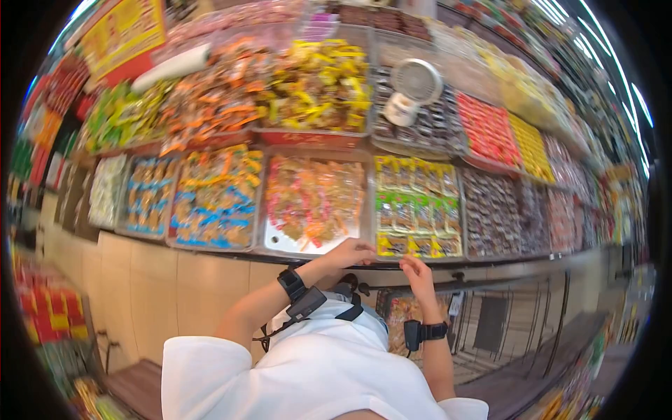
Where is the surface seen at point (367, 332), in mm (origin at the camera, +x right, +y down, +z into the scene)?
(61, 222, 358)

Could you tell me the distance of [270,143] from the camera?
0.558m

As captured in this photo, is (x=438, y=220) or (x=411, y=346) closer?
(x=411, y=346)

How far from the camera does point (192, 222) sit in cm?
52.1

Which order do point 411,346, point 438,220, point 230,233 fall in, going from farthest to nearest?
point 438,220, point 230,233, point 411,346

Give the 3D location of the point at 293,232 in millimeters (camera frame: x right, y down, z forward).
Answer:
(-113, 49, 594)

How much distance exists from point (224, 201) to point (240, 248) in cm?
13.7

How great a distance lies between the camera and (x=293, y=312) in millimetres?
335

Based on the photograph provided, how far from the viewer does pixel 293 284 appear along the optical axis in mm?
357

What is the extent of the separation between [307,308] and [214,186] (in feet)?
1.460

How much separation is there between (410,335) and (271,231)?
0.443 meters

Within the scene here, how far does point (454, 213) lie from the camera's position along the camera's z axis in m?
0.578

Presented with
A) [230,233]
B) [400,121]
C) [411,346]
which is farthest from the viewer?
[230,233]

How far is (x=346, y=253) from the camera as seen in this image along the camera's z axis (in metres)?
0.400

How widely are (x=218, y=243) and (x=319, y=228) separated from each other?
0.287 meters

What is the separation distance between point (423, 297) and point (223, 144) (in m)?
0.647

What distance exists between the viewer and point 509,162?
0.551 metres

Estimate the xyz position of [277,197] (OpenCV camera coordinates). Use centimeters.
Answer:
(-15.5, -4.6, 56.8)

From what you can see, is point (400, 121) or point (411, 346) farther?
point (400, 121)

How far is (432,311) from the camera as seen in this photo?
1.261 ft

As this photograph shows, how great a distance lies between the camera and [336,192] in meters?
0.593

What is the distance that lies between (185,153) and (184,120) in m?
0.119
